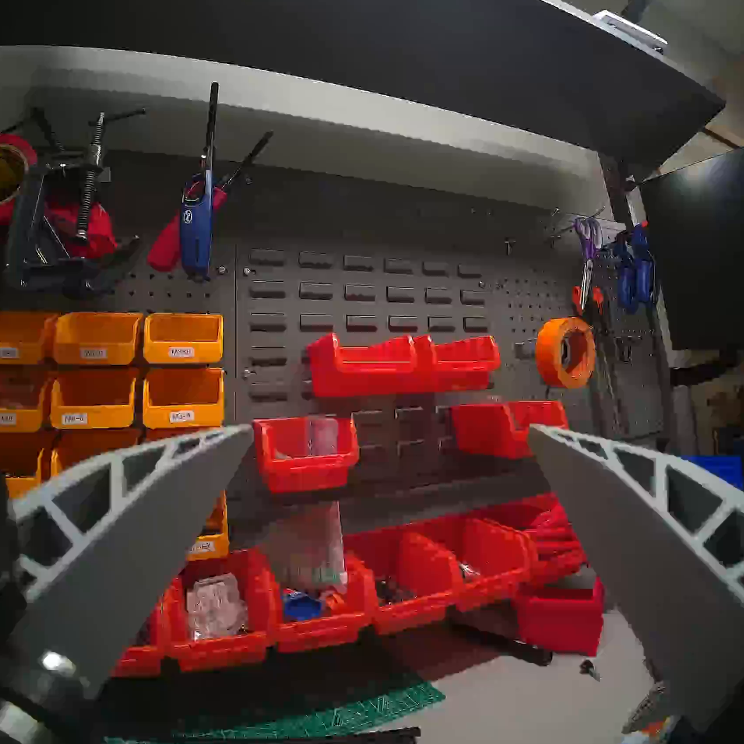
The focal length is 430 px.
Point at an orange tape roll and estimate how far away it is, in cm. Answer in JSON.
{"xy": [562, 370], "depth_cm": 67.5}
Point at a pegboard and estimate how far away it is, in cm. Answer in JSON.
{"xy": [371, 261], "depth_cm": 71.6}
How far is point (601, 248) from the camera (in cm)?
95.1
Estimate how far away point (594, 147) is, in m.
0.985
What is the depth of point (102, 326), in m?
0.513
